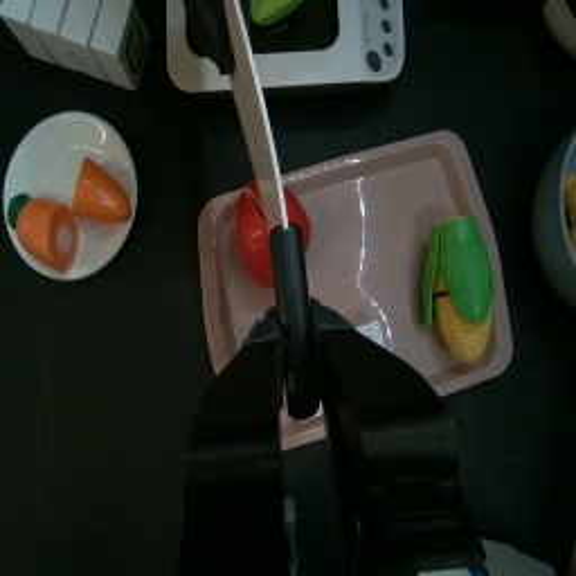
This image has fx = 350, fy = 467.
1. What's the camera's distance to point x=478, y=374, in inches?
Around 10.0 in.
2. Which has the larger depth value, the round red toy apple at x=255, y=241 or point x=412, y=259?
Point x=412, y=259.
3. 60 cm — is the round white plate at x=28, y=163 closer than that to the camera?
Yes.
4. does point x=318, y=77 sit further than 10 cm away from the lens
Yes.
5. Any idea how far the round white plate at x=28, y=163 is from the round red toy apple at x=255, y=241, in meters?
Around 0.177 m.
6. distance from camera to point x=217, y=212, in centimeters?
Around 26.2 cm.
